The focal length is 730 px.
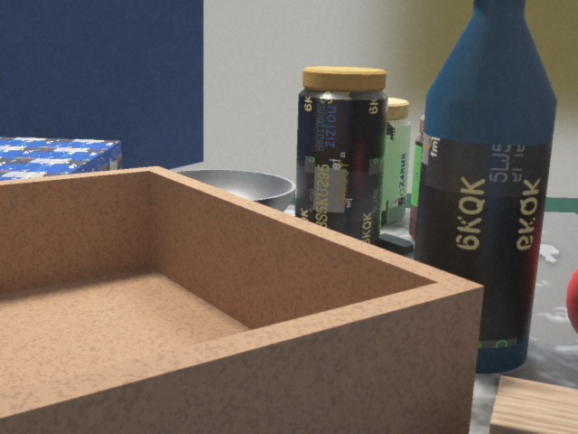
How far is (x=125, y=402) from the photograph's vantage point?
21.1cm

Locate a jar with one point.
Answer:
(341, 150)

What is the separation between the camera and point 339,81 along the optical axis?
52.6 cm

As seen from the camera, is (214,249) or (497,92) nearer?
(497,92)

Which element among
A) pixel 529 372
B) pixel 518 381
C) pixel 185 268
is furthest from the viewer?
pixel 185 268

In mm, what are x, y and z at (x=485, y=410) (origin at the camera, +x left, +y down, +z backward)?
(-94, 93, -351)

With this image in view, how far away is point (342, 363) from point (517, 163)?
0.521 feet

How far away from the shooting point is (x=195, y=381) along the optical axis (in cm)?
22.4

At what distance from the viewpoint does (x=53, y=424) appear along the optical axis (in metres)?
0.20

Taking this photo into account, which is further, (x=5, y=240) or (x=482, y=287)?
(x=5, y=240)

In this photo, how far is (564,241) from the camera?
64.4 centimetres

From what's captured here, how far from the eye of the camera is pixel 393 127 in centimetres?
64.7

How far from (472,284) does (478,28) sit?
5.51 inches

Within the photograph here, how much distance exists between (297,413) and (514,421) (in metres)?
0.08

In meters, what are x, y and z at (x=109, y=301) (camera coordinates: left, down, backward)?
(0.115, 0.054, -0.467)

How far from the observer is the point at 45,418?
0.647 ft

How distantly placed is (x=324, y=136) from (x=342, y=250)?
199mm

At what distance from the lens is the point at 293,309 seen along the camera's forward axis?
1.283 feet

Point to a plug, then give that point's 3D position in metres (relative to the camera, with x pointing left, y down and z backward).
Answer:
(396,244), at (-0.087, 0.022, -0.591)
